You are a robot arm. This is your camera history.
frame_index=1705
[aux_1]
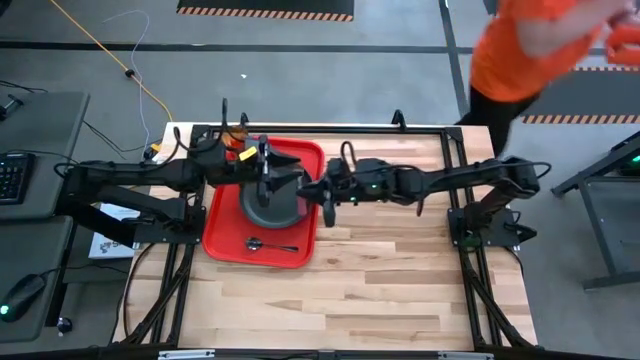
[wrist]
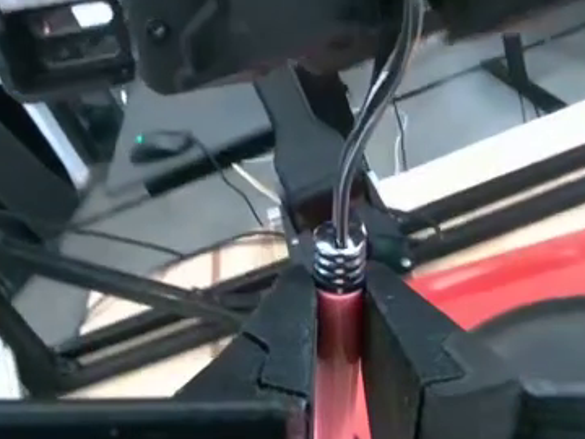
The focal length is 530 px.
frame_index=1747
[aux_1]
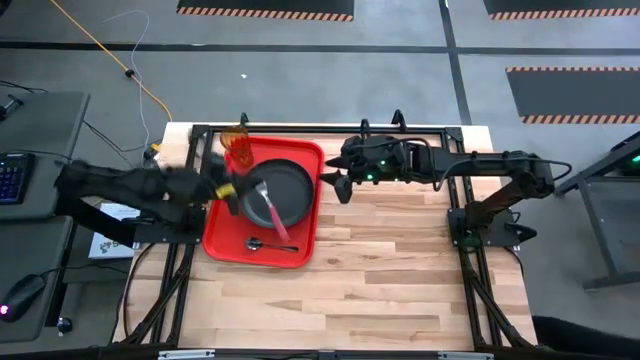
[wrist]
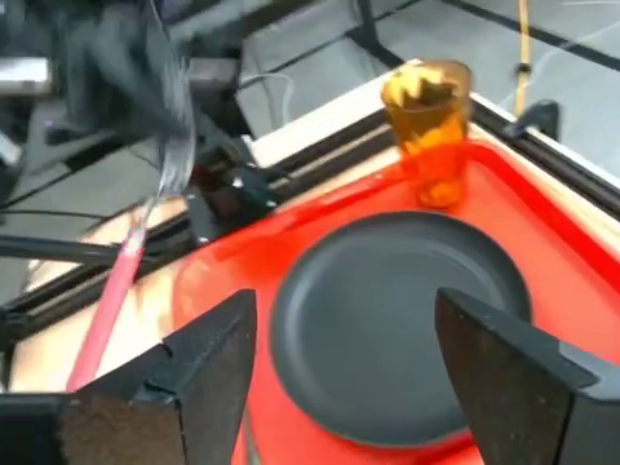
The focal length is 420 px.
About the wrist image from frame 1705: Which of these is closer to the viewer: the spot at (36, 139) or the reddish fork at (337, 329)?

The reddish fork at (337, 329)

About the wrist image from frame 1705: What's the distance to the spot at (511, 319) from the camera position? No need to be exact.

42 centimeters

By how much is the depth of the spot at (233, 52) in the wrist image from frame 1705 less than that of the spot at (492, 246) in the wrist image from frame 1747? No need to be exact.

30 centimeters

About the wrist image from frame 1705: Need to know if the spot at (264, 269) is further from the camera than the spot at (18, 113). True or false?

False

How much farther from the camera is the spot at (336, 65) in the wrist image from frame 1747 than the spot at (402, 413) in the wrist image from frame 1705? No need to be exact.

254 centimeters

